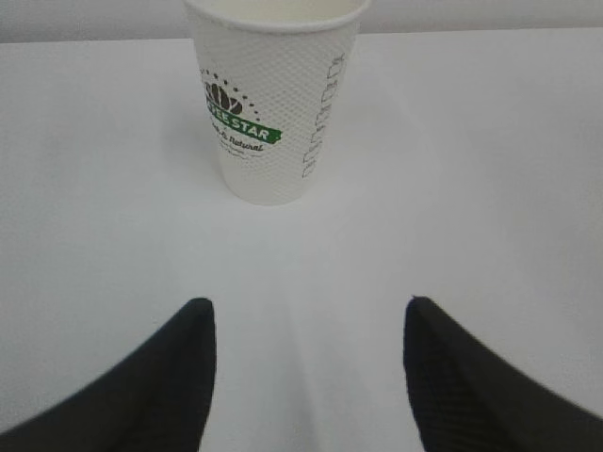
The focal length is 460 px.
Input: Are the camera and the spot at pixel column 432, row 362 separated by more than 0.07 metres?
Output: yes
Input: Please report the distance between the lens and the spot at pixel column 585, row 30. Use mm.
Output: 516
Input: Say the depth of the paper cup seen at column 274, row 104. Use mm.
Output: 223
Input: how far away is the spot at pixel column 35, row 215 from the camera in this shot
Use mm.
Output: 264
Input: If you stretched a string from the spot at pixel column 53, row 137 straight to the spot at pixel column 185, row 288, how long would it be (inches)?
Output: 6.2
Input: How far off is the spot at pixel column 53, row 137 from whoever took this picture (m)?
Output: 0.312
